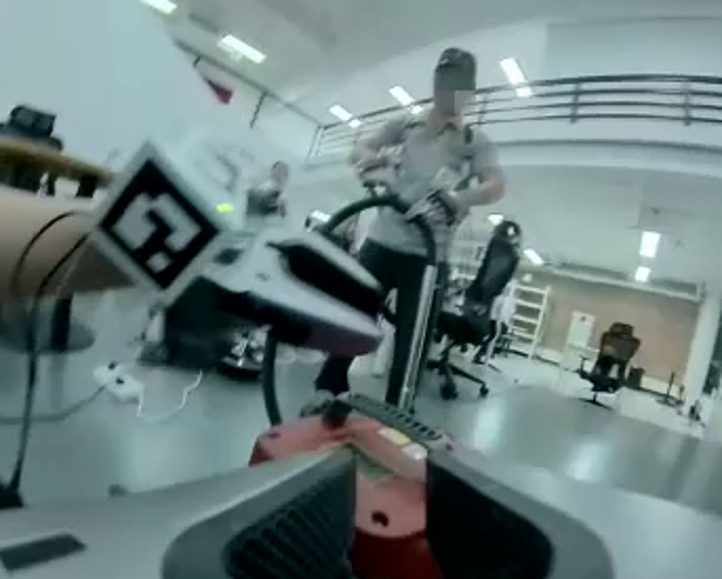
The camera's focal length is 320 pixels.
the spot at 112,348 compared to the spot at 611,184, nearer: the spot at 112,348
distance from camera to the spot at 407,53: 5.57 m
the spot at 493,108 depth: 3.91 m
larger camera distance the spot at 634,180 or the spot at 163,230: the spot at 634,180
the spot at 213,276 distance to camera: 0.17 m
